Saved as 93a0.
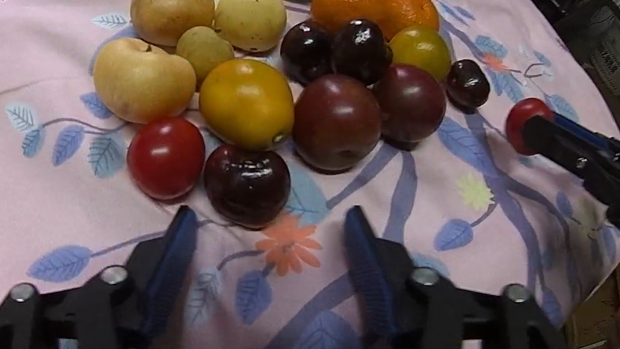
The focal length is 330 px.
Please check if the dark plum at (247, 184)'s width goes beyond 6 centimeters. No.
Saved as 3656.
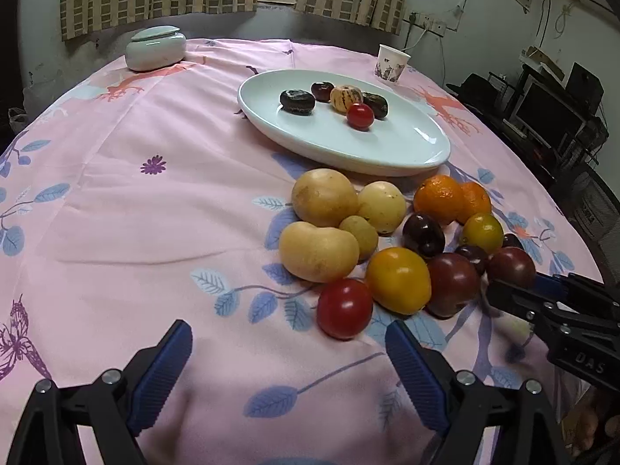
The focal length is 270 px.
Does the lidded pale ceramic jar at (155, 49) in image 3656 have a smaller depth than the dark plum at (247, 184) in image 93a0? No.
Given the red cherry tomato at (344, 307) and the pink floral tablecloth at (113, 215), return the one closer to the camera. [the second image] red cherry tomato
